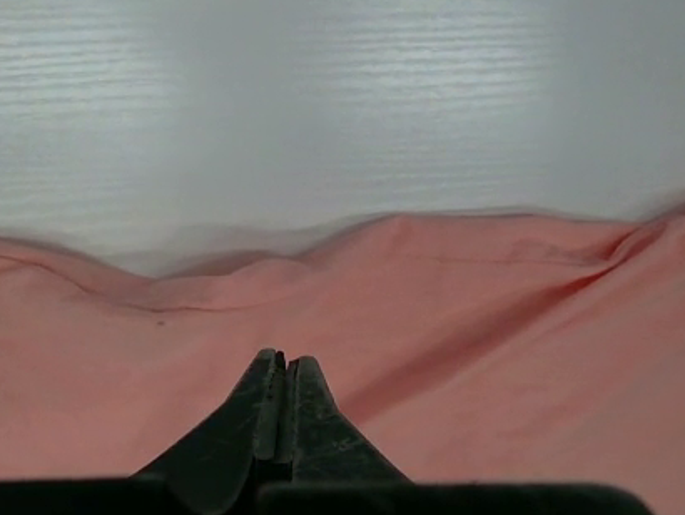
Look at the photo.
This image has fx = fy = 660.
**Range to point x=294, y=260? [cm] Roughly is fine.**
Estimated at 24 cm.

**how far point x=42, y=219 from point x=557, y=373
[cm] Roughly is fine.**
~22 cm

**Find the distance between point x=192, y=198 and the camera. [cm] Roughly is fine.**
The camera is 24 cm from point x=192, y=198.

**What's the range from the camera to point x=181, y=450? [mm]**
86 mm or so.

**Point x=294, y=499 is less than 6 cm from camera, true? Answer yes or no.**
Yes

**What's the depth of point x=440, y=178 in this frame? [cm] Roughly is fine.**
Depth: 26 cm.

